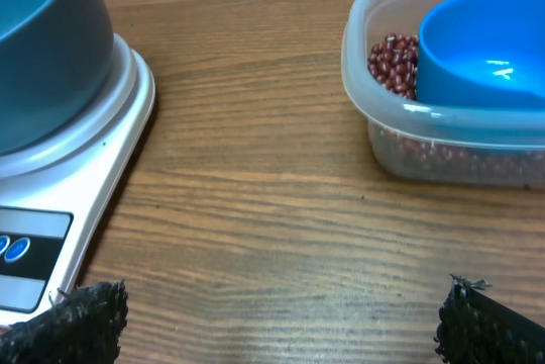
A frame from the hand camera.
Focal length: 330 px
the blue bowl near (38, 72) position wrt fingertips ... Left: 0.128 meters; up: 0.053 meters; forward: 0.100 meters
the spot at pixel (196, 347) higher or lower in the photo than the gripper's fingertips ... Lower
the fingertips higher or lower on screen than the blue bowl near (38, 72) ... Lower
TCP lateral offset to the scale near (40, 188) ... Left: 0.154 meters
